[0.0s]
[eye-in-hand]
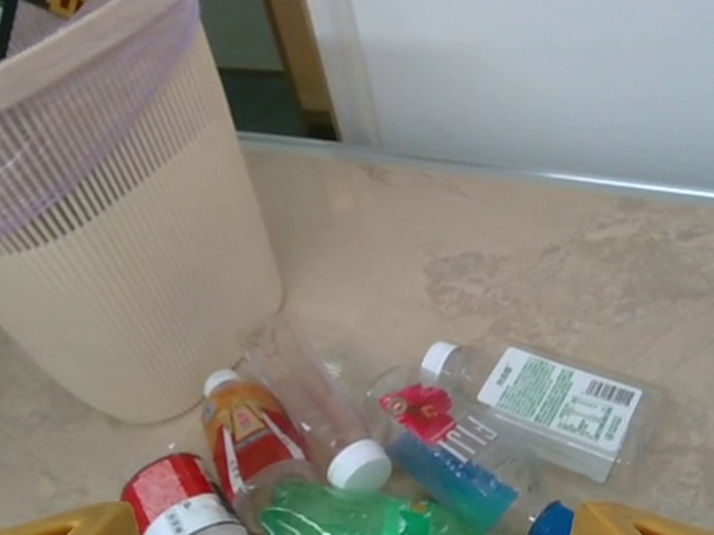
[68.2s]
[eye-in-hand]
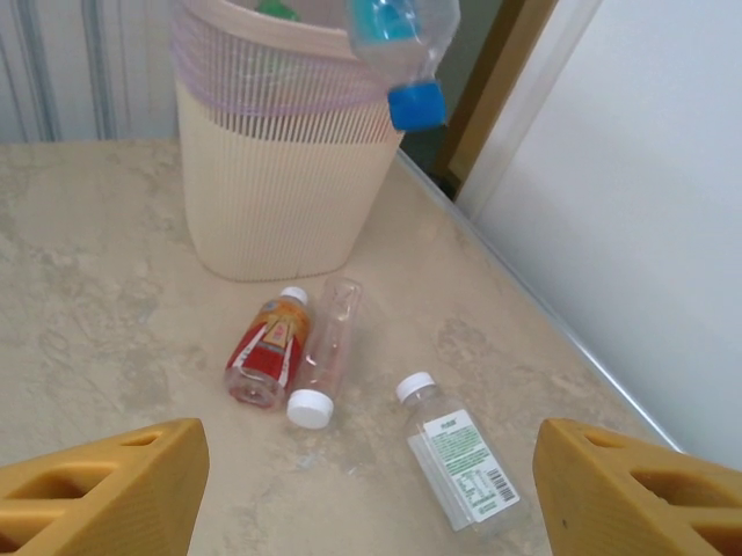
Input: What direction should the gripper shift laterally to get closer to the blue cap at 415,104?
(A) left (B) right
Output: B
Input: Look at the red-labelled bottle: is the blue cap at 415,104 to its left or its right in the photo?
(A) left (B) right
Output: B
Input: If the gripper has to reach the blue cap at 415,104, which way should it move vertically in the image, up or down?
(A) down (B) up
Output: B
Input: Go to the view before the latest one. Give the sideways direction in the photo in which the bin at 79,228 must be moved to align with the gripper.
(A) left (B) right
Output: B
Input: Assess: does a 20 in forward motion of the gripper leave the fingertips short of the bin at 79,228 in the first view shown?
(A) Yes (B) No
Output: B
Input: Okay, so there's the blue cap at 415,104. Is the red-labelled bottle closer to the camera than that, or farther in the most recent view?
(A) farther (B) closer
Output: A
